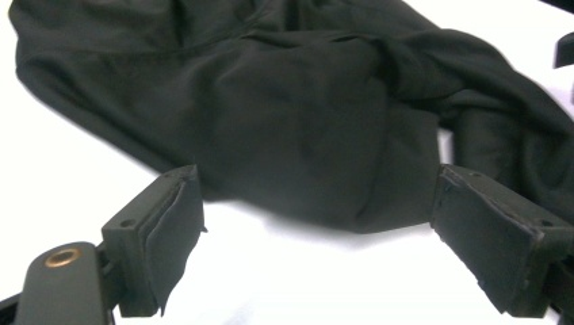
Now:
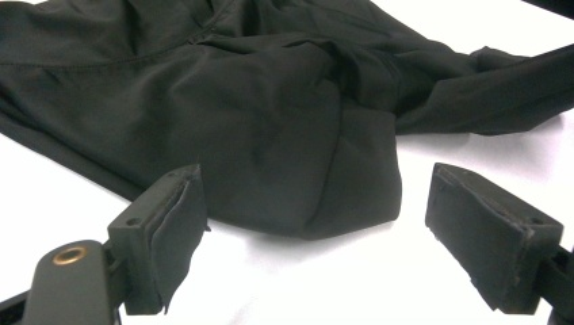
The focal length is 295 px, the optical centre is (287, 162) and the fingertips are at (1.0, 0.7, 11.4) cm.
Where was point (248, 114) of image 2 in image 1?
[296, 107]
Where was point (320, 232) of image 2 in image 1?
[368, 226]
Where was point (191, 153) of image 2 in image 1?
[240, 143]
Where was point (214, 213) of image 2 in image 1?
[262, 202]
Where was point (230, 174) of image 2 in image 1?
[279, 164]
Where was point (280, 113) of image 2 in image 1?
[330, 107]
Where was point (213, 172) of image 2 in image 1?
[261, 162]
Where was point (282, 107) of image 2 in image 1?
[331, 102]
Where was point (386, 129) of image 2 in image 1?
[430, 129]
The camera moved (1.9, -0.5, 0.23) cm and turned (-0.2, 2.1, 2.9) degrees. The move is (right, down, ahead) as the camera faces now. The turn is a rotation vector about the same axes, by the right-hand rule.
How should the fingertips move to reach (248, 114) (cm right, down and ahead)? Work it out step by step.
In image 1: (296, 107)
Lens distortion: small
Without the rotation = (296, 107) rotated by (0.2, -2.1, -2.9) degrees = (282, 106)
Disparity in x = 282 - 248 = 34 px
Pixels from centre = 282 - 287 = -5 px
Depth = (focal length × move right - pixels from centre × move ahead) / disparity = (295 × 1.9 - (-5) × 0.23) / 34 = (560.5 - (-1.15)) / 34 = 561.65 / 34 = 16.5 cm
Right of the camera = (x - centre x) × depth / focal length = (248 - 287) × 16.5 / 295 = -2.2 cm
Down from the camera = (y - centre y) × depth / focal length = (114 - 162) × 16.5 / 295 = -2.7 cm
Offset = (right, down, depth) - fingertips = (-2.2, -2.7, 16.5) - (1.0, 0.7, 11.4) = (-3.2, -3.4, 5.1) cm
Would closing now pinch that exact spot? no
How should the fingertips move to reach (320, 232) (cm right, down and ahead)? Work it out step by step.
In image 1: (368, 226)
Lens distortion: small
Without the rotation = (368, 226) rotated by (0.2, -2.1, -2.9) degrees = (359, 220)
Disparity in x = 359 - 320 = 39 px
Pixels from centre = 359 - 287 = 72 px
Depth = (focal length × move right - pixels from centre × move ahead) / disparity = (295 × 1.9 - 72 × 0.23) / 39 = (560.5 - 16.56) / 39 = 543.94 / 39 = 13.9 cm
Right of the camera = (x - centre x) × depth / focal length = (320 - 287) × 13.9 / 295 = 1.6 cm
Down from the camera = (y - centre y) × depth / focal length = (232 - 162) × 13.9 / 295 = 3.3 cm
Offset = (right, down, depth) - fingertips = (1.6, 3.3, 13.9) - (1.0, 0.7, 11.4) = (0.6, 2.6, 2.5) cm
Would closing now pinch that exact spot? no
